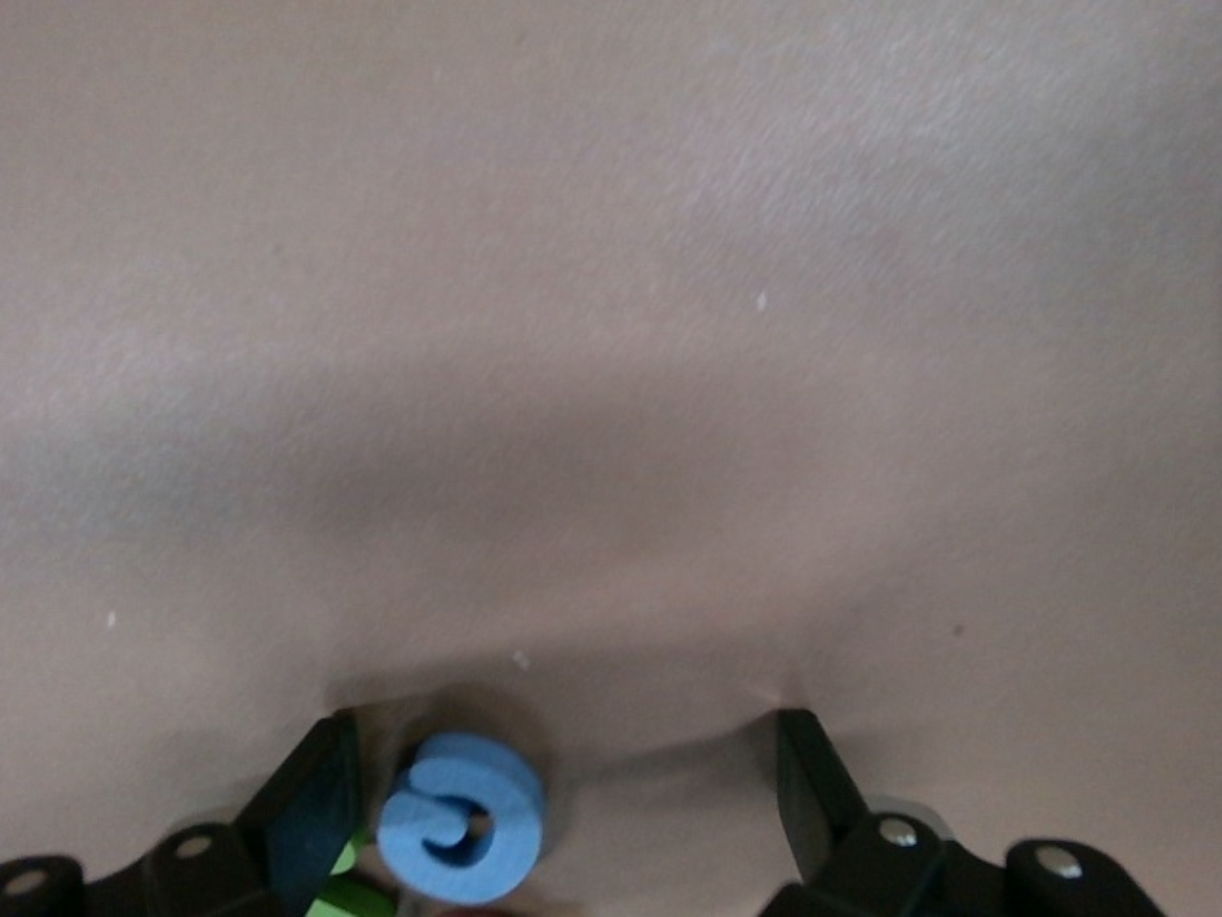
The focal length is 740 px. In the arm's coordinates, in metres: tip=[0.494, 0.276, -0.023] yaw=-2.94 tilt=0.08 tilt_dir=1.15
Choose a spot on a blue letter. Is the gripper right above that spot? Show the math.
Blue letter: pixel (463, 816)
Where the gripper would land: (566, 730)
Offset right in the picture ~ -0.017 m
Offset up in the picture ~ -0.004 m
Picture right, in the arm's axes = (cos(yaw), sin(yaw)) = (cos(-2.94), sin(-2.94)) = (-0.980, -0.200)
Picture up, in the arm's axes = (-sin(yaw), cos(yaw)) = (0.200, -0.980)
Move = offset right * picture right + offset up * picture up = -0.017 * (-0.980, -0.200) + (-0.004) * (0.200, -0.980) = (0.016, 0.007) m
Target = tip + move = (0.494, 0.276) + (0.016, 0.007) = (0.510, 0.283) m
Distance to move = sqrt(0.016**2 + 0.007**2) = 0.017 m
Lined up (within 0.02 m)? 0.017 < 0.02, so yes
